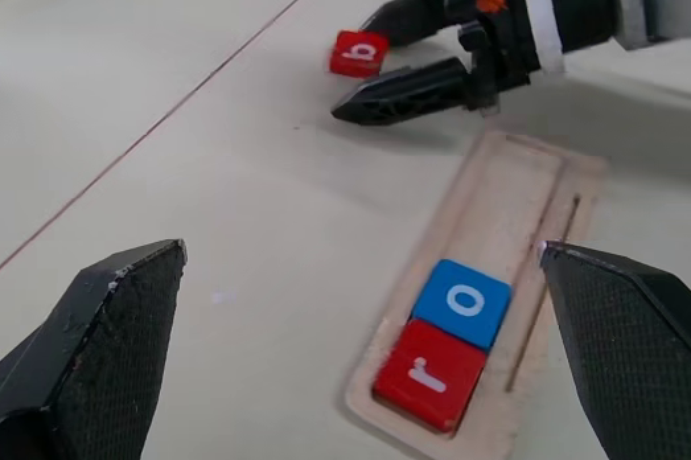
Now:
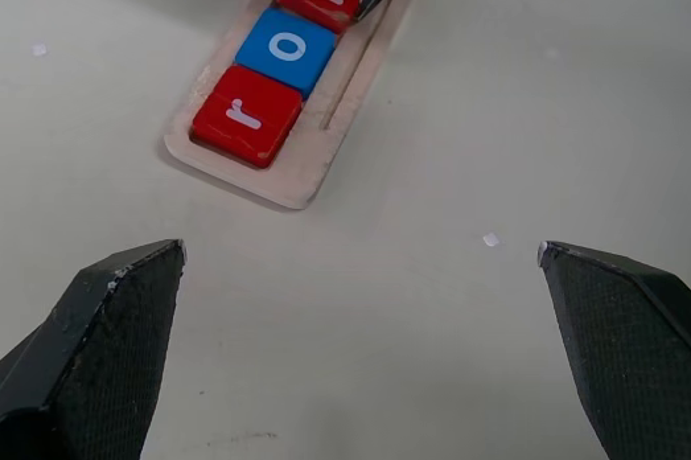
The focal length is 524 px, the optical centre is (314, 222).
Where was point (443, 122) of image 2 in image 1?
hidden
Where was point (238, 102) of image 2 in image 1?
[421, 361]
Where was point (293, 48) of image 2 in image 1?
[471, 301]
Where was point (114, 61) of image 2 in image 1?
[297, 307]
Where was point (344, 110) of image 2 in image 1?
[526, 369]
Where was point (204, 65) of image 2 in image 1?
[381, 313]
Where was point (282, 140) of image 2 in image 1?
[466, 405]
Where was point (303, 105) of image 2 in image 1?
[485, 363]
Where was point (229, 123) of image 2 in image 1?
[412, 384]
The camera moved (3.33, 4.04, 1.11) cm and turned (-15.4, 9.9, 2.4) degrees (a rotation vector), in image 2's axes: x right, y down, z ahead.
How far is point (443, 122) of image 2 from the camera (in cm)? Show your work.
In image 1: hidden, so can't triangulate
Depth by eye ~ 20.3 cm
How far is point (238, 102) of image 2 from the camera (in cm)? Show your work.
In image 1: (421, 361)
Lens distortion: small
With the camera's turn undone = (421, 361) rotated by (15.4, -9.9, -2.4) degrees = (329, 213)
Parallax in y = 213 - 102 = 111 px
Pixels from centre = 213 - 222 = -9 px
Depth = (focal length * move down - pixels from centre * move ahead) / parallax = (524 * 4.04 - (-9) * 1.11) / 111 = (2116.96 - (-9.99)) / 111 = 2126.95 / 111 = 19.2 cm
